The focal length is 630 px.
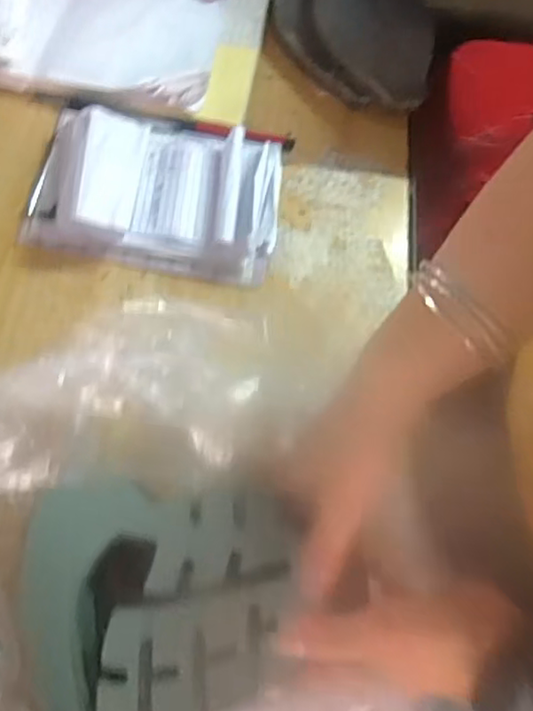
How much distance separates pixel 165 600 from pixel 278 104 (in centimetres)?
42.6

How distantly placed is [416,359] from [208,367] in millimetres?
156

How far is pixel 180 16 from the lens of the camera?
591 mm

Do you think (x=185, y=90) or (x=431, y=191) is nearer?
(x=185, y=90)

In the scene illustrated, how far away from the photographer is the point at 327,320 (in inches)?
21.10

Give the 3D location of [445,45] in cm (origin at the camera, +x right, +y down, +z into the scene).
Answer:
(31.5, -53.9, 105.5)

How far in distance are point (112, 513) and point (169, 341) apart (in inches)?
4.35

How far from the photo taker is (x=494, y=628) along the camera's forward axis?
14.38 inches

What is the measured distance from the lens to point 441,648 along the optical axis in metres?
0.36

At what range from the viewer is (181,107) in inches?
21.76

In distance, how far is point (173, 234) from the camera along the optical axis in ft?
1.71

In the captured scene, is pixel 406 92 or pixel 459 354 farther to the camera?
pixel 406 92

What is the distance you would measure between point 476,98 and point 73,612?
85.3 cm

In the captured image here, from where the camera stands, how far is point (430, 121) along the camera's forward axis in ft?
2.93

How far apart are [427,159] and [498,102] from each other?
152 millimetres

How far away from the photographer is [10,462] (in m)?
0.35

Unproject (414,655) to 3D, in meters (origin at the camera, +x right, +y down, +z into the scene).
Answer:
(0.065, 0.132, 0.359)

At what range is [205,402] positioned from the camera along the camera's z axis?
0.44m

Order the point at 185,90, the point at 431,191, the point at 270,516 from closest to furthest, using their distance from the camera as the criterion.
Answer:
the point at 270,516, the point at 185,90, the point at 431,191

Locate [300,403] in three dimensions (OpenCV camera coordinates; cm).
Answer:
(2.1, 2.7, 47.1)

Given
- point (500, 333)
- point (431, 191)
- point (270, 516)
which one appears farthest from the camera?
point (431, 191)

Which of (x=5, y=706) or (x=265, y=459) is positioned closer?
(x=5, y=706)

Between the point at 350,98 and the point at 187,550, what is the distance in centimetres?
41.4
